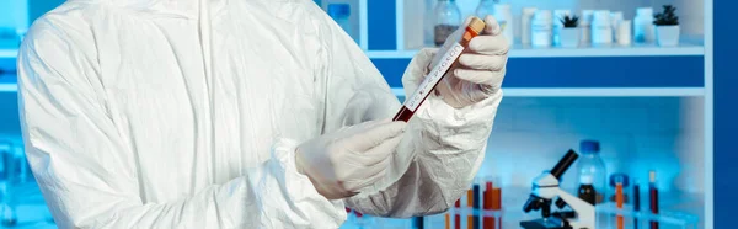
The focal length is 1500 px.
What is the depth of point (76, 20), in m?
1.835
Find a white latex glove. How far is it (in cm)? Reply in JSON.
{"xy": [349, 156], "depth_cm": 173.3}
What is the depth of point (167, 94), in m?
1.842
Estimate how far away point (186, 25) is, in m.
1.883
